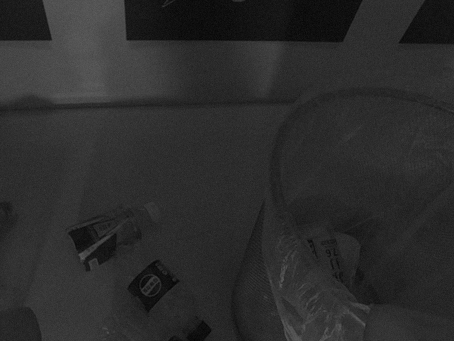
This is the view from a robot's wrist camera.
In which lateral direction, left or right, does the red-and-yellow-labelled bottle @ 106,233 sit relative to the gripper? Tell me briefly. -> I'm going with left.
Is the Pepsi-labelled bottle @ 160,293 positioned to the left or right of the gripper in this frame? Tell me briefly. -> It's left for the Pepsi-labelled bottle @ 160,293.
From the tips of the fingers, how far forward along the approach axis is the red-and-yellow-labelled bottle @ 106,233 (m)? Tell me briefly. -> Still 0.331 meters.
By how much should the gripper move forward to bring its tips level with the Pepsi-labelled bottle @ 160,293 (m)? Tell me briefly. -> About 0.269 meters along the axis.
